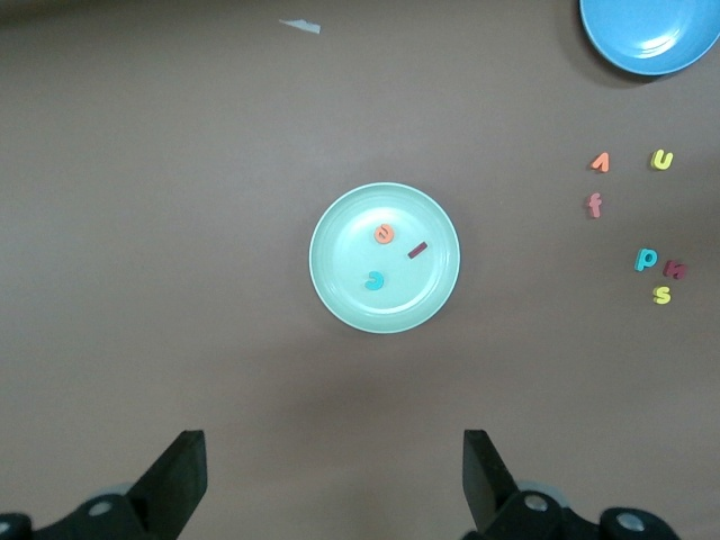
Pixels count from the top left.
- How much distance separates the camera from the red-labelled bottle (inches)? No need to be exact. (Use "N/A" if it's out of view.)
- N/A
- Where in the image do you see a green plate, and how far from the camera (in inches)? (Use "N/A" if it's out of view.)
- (349, 308), 23 inches
